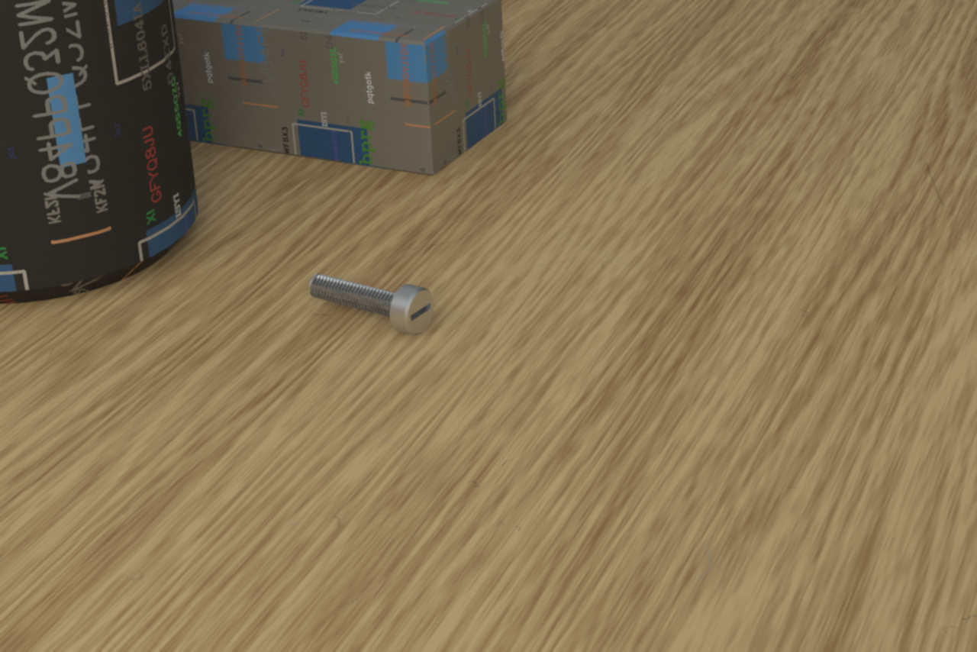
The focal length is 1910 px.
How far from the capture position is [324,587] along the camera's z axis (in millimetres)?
351

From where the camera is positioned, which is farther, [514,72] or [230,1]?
[514,72]

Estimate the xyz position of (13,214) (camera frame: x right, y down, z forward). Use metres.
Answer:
(-0.113, -0.027, 0.453)

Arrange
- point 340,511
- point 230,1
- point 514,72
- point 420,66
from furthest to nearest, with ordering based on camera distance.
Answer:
point 514,72 > point 230,1 > point 420,66 > point 340,511

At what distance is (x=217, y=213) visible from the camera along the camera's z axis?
1.691 ft

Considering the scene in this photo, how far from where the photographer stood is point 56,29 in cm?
43.9

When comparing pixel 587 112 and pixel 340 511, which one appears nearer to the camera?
pixel 340 511

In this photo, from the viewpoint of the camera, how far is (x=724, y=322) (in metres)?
0.441

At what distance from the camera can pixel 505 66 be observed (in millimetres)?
616

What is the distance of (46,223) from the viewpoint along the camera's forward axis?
0.456 m

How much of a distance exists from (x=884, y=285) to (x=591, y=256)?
7.3 cm

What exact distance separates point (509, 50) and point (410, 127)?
0.111 metres

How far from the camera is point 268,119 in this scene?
0.550 m

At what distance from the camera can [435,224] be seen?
50.1 centimetres

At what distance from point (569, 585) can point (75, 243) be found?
0.174 m

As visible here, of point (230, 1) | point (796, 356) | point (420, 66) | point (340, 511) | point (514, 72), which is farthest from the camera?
point (514, 72)

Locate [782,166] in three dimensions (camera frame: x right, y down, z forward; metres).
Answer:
(0.081, -0.044, 0.526)

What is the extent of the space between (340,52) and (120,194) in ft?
0.301

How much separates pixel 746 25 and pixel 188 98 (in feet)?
0.643

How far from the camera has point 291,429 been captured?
1.330ft

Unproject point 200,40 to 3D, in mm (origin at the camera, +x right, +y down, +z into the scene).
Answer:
(-83, -82, 549)

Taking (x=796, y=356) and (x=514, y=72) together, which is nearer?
(x=796, y=356)

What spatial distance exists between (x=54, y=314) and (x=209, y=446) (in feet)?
0.270
